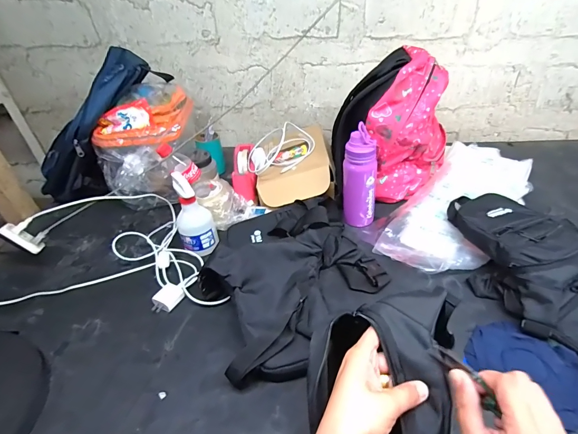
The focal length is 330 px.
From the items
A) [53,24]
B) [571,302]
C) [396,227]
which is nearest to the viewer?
[571,302]

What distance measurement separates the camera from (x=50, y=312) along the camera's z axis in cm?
69.3

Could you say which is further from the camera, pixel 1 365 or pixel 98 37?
pixel 98 37

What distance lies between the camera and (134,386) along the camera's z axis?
551mm

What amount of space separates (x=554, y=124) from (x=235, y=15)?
1150 mm

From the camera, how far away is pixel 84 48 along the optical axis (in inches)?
46.12

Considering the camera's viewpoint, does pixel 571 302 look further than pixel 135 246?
No

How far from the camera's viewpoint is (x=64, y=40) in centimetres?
114.1

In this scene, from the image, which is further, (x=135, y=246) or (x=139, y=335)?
(x=135, y=246)

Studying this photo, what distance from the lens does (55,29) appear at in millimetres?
1118

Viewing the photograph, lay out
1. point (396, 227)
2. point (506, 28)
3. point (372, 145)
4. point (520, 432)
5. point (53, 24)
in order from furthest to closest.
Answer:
point (53, 24) → point (506, 28) → point (396, 227) → point (372, 145) → point (520, 432)

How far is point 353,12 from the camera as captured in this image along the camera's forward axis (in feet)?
3.248

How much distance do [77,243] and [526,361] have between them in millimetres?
987

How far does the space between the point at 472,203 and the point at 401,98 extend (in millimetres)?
286

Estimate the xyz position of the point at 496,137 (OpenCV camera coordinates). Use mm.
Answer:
(767, -295, 1136)

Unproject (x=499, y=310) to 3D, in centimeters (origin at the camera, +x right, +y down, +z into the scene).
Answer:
(40.3, 17.7, 58.7)

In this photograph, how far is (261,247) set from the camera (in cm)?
64.9

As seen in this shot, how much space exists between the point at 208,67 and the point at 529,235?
1080mm

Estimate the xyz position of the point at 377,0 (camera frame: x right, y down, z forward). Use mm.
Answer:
(268, -648, 959)

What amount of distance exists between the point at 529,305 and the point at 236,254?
52.9cm

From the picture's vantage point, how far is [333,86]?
1.128 m

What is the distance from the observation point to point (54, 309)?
0.699 metres

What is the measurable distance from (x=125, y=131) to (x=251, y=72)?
489 mm
